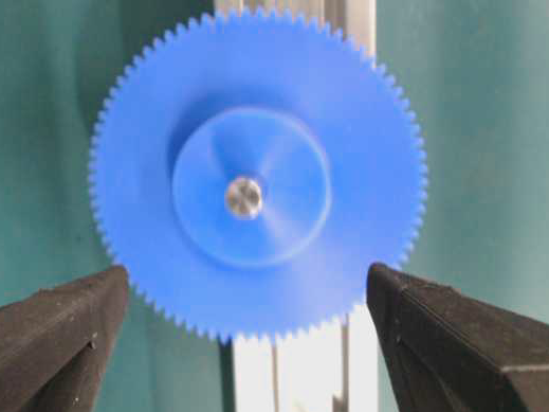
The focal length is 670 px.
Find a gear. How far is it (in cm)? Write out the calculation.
Position in the image: (257, 166)
Edge pixels: (98, 224), (413, 119)
Size in the image = sqrt((413 - 98)^2 + (224 - 119)^2) = 332 px
True size ≈ 10.7 cm
Distance from the camera = focal length * true size / size in the image = 670 * 10.7 / 332 = 21.6 cm
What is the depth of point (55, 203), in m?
0.28
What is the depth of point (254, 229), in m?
0.21
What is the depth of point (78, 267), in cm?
28.4
